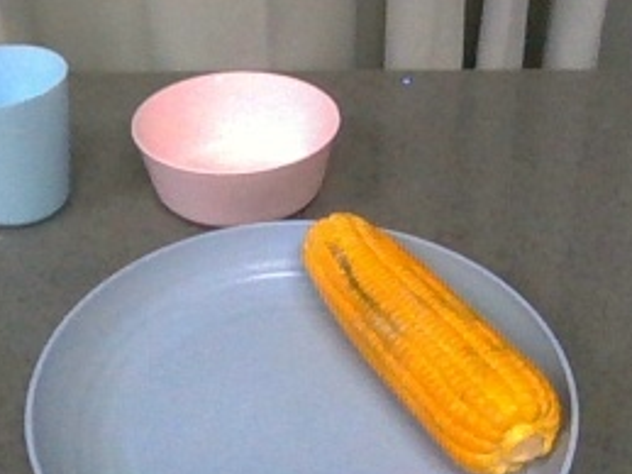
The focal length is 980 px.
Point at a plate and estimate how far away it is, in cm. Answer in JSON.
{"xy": [218, 445], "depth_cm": 40.7}
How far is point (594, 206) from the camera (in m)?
0.572
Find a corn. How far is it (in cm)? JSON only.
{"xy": [484, 401], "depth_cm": 37.2}
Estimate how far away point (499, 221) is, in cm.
55.6
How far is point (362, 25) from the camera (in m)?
0.733
